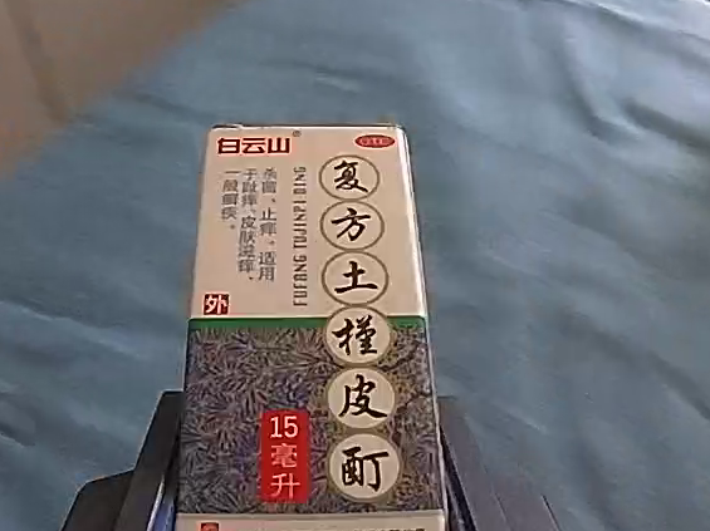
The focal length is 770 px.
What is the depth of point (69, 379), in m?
0.245
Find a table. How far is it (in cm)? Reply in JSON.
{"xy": [694, 353], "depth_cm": 22.4}
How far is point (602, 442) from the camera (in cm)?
20.8
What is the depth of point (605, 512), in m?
0.192
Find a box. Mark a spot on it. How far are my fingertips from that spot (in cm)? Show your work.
Where the fingertips would meet: pixel (308, 427), depth: about 12.9 cm
Box: pixel (309, 353), depth: about 10.5 cm
Ahead = object depth - fingertip depth = 10.5 - 12.9 = -2.4 cm
Right of the fingertips: about 0.0 cm
Down from the fingertips: about -1.8 cm
Distance = sqrt(ahead^2 + right^2 + down^2) = sqrt((-2.4)^2 + 0.0^2 + (-1.8)^2) = 3.0 cm
